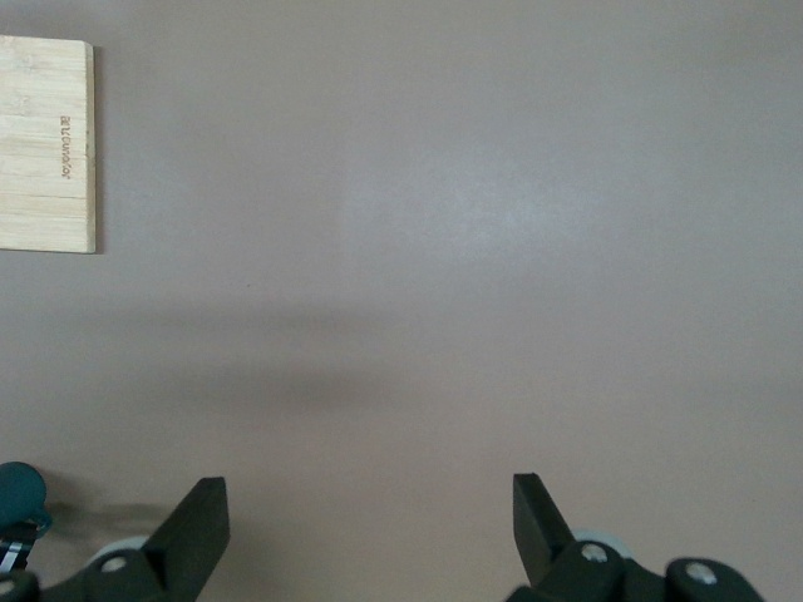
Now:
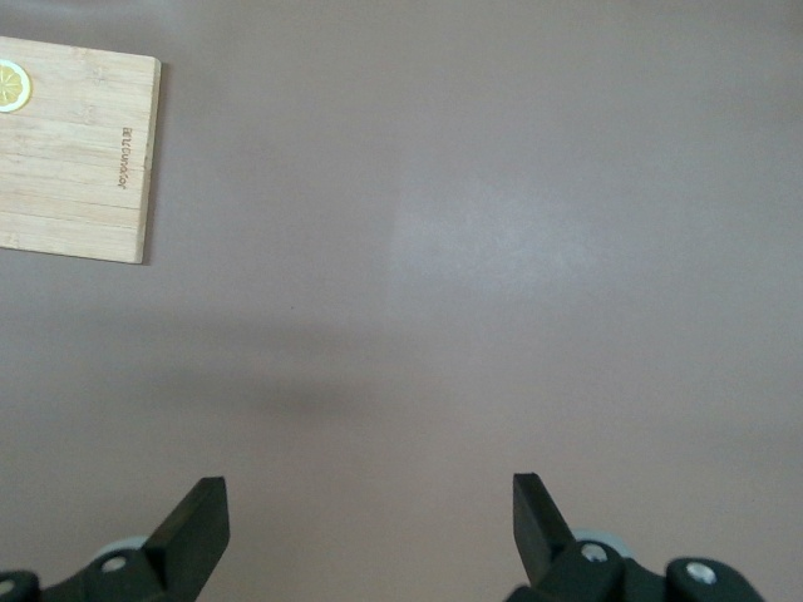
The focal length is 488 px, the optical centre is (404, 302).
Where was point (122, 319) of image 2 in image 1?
[82, 309]
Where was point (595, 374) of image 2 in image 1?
[552, 330]
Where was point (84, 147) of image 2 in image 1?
[23, 139]
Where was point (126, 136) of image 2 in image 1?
[64, 124]
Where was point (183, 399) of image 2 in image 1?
[150, 383]
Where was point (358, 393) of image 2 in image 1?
[320, 365]
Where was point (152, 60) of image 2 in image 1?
[82, 44]
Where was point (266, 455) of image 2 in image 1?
[236, 432]
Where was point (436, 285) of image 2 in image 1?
[388, 253]
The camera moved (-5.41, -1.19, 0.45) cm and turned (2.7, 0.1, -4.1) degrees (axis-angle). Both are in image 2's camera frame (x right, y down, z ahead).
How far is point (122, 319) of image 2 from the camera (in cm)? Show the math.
Same point in image 1: (82, 309)
Lens distortion: small
With the camera's turn undone = (82, 309) rotated by (-2.7, -0.1, 4.1) degrees = (80, 309)
Parallax in x = 80 - 122 = -42 px
Pixels from centre = 80 - 404 = -324 px
Depth = (focal length * move right - pixels from centre * move ahead) / parallax = (488 * (-5.41) - (-324) * 0.45) / (-42) = (-2640.08 - (-145.8)) / (-42) = -2494.28 / (-42) = 59.4 cm
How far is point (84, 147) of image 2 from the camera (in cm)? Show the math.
Same point in image 1: (23, 139)
Lens distortion: small
With the camera's turn undone = (23, 139) rotated by (-2.7, -0.1, 4.1) degrees = (39, 138)
Parallax in x = 39 - 84 = -45 px
Pixels from centre = 39 - 404 = -365 px
Depth = (focal length * move right - pixels from centre * move ahead) / parallax = (488 * (-5.41) - (-365) * 0.45) / (-45) = (-2640.08 - (-164.25)) / (-45) = -2475.83 / (-45) = 55.0 cm
